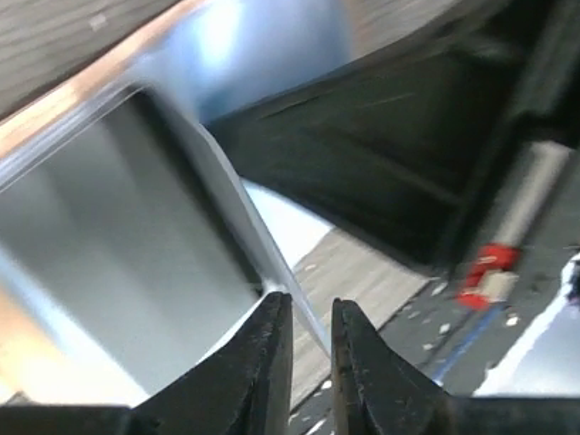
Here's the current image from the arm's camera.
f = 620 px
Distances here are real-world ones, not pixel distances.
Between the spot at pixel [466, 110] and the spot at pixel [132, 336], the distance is 12 centimeters.
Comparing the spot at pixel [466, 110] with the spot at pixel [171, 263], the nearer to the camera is the spot at pixel [466, 110].
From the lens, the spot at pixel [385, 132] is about 17 centimeters away.
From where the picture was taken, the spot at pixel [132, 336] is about 20 centimeters away.
